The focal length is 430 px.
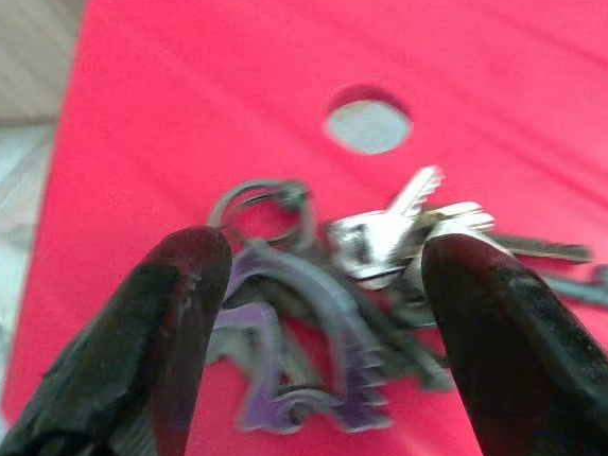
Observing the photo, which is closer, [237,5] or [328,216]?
[328,216]

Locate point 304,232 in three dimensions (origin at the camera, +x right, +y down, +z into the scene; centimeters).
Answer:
(0.0, 0.1, 12.6)

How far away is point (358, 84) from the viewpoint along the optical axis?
0.151 metres

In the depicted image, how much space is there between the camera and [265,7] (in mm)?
173

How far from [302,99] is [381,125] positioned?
0.030m

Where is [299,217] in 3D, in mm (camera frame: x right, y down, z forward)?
(-1, -3, 134)

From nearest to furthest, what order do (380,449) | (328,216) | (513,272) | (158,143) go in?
(513,272), (380,449), (328,216), (158,143)

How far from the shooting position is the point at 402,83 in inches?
5.82

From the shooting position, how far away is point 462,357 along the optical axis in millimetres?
81

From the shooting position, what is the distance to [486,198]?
12.6cm

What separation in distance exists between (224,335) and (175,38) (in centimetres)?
12.5

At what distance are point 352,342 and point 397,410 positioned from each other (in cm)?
2.0

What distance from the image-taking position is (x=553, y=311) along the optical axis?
6.3 centimetres

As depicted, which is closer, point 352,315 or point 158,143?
point 352,315

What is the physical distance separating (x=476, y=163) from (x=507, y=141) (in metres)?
0.013

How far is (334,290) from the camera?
0.116 m

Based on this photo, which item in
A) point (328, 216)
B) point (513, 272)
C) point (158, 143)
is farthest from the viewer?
point (158, 143)

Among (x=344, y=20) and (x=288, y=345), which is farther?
(x=344, y=20)

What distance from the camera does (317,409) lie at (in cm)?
10.7

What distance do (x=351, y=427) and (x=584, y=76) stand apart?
13.0 cm

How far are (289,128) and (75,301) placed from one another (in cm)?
8.9

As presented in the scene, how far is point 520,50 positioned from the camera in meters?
0.144

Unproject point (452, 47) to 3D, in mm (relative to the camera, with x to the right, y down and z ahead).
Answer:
(53, -64, 150)
